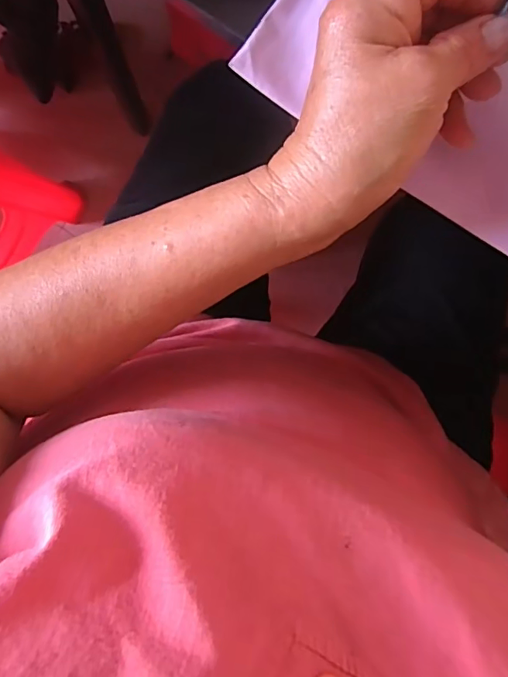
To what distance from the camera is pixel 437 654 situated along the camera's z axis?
19.4 centimetres

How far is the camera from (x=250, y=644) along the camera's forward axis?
17.9cm

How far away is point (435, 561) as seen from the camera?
0.703 feet

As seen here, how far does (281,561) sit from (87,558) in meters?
0.070

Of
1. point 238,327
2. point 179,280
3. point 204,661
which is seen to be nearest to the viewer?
point 204,661

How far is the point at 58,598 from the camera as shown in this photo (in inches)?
6.56

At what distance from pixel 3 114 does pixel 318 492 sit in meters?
1.055

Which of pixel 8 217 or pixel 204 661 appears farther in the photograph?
pixel 8 217

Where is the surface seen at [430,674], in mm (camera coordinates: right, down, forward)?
(58, 109, 191)

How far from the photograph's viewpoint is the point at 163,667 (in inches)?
6.22

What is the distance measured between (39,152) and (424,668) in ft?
3.508

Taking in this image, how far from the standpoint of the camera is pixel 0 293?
23.8 centimetres

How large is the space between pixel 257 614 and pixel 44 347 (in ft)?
0.483

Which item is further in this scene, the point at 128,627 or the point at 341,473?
the point at 341,473

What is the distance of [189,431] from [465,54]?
19.5 cm

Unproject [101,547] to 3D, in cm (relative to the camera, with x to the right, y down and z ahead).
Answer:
(-5.1, 6.7, 17.5)

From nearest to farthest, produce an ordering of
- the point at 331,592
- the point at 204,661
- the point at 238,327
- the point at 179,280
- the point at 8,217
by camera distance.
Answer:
the point at 204,661 < the point at 331,592 < the point at 179,280 < the point at 238,327 < the point at 8,217

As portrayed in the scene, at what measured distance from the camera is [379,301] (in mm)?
482

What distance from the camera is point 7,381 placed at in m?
0.249

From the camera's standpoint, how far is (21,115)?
3.109 feet

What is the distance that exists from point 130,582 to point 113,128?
3.157 ft

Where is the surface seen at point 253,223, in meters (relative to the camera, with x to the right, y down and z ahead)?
(0.000, -0.051, 0.207)

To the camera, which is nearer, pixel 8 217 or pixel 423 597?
pixel 423 597
